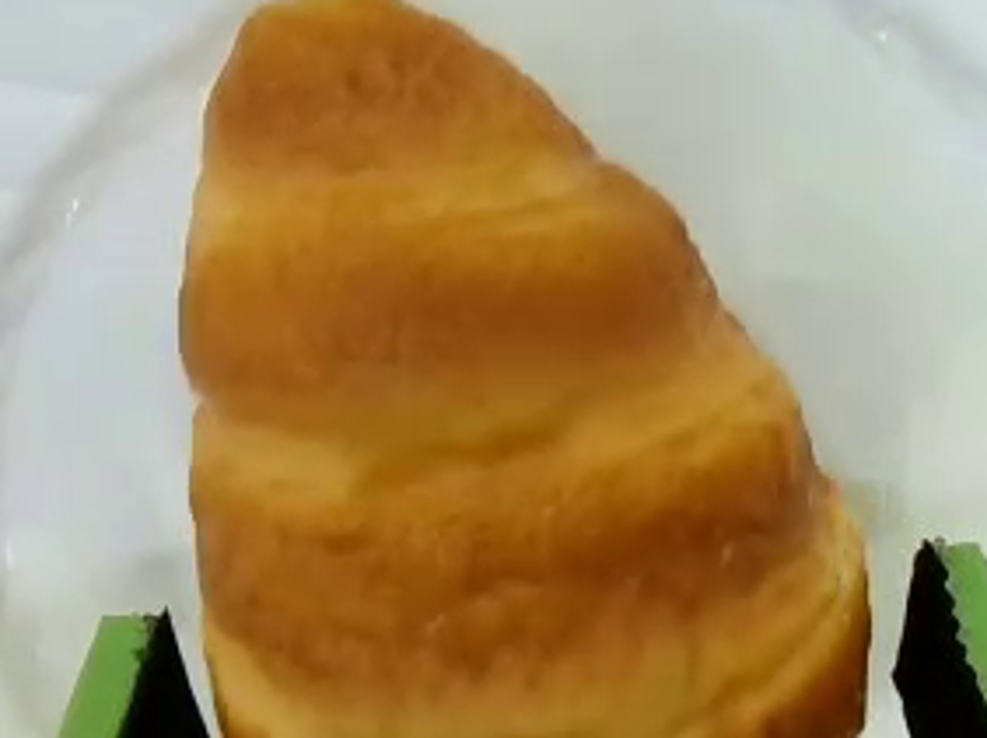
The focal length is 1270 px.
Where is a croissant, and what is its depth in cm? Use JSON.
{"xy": [533, 557], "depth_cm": 10.6}
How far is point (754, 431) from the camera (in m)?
0.11
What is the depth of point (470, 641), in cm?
10.6
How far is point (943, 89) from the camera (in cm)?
12.8
